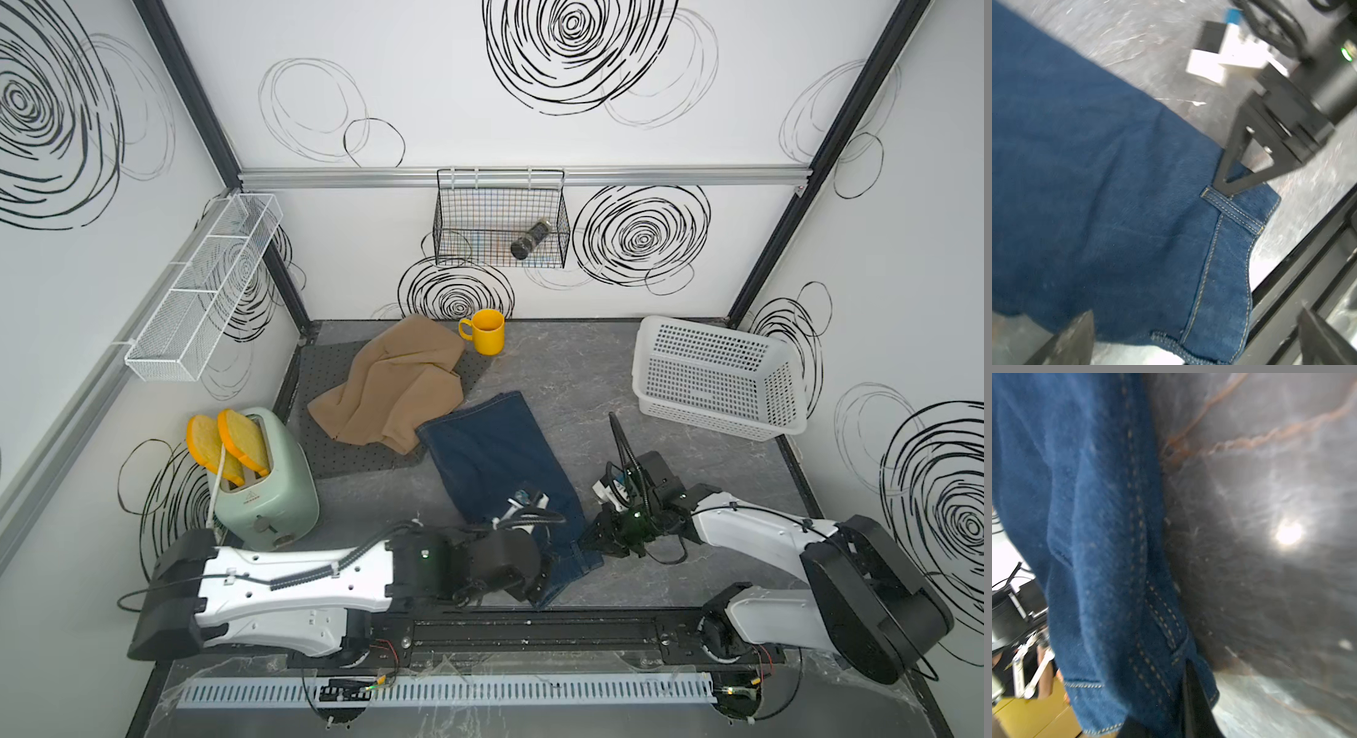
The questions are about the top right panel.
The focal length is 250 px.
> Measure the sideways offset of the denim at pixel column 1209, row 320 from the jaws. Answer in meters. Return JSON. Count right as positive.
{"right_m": 0.012}
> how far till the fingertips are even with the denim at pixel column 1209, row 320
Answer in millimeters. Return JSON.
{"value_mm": 61}
